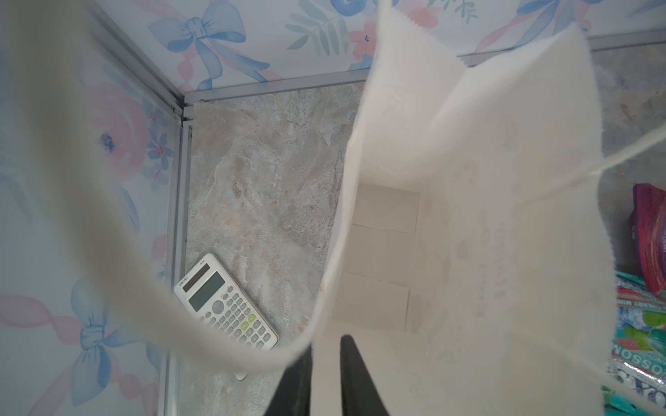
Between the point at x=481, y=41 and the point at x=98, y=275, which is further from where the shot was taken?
point at x=481, y=41
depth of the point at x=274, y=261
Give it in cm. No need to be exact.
37
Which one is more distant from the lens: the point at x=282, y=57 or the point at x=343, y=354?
point at x=282, y=57
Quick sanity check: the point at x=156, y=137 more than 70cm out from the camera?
No
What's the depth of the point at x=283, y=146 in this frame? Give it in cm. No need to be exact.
41
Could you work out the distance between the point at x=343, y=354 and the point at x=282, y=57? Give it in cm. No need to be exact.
46
